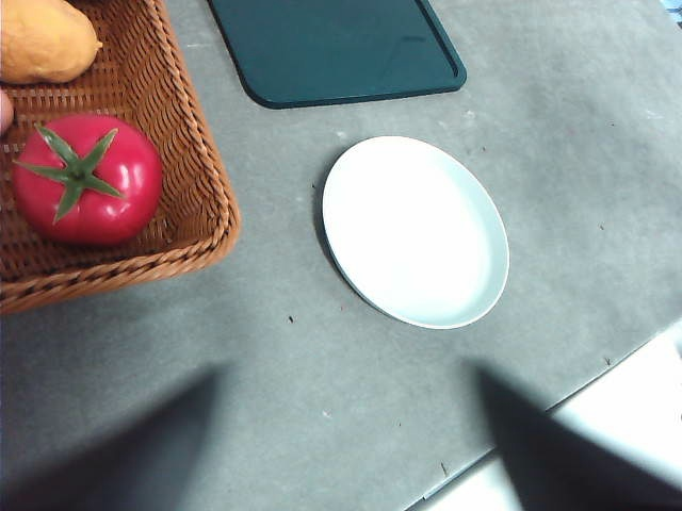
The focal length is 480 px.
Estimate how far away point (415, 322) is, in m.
0.39
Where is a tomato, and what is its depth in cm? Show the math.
Pixel: (86, 172)
Opposite edges: (86, 114), (86, 244)
Apparent span = 244 − 114 = 130 px
Real span ≈ 7.3 cm
Distance = focal length × real span / apparent span = 480 × 7.3 / 130 = 27.0 cm
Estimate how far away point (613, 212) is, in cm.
57.5
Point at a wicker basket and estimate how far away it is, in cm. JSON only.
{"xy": [135, 82], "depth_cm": 36.0}
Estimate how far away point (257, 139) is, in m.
0.41
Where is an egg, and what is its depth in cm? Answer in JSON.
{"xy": [5, 105], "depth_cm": 30.0}
